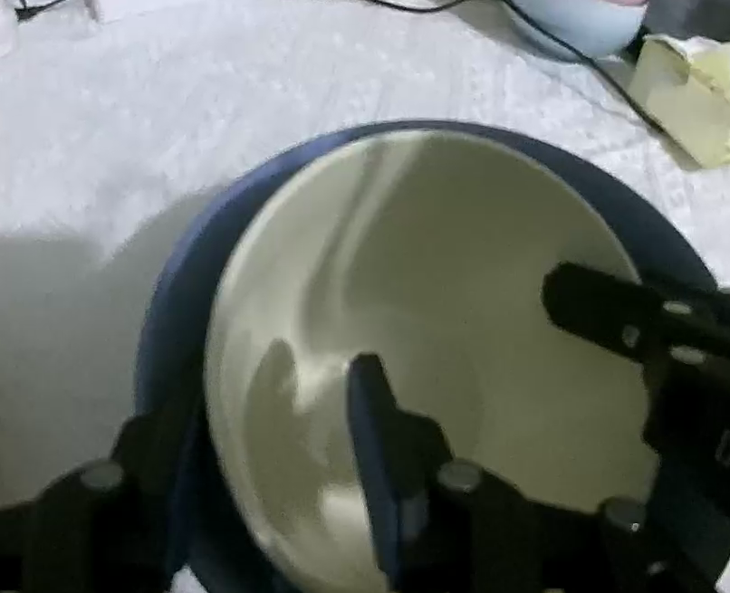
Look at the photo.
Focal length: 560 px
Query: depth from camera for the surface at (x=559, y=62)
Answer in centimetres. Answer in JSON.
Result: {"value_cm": 37.4}
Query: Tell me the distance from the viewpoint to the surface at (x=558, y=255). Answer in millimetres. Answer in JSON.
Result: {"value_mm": 152}
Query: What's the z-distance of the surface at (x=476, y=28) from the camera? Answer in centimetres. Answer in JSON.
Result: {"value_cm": 38.9}
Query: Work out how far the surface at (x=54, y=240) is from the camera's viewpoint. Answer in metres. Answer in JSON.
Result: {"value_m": 0.225}
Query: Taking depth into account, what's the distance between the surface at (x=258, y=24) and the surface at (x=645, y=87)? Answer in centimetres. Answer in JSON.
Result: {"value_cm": 28.1}
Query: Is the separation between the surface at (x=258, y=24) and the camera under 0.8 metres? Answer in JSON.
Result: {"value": true}
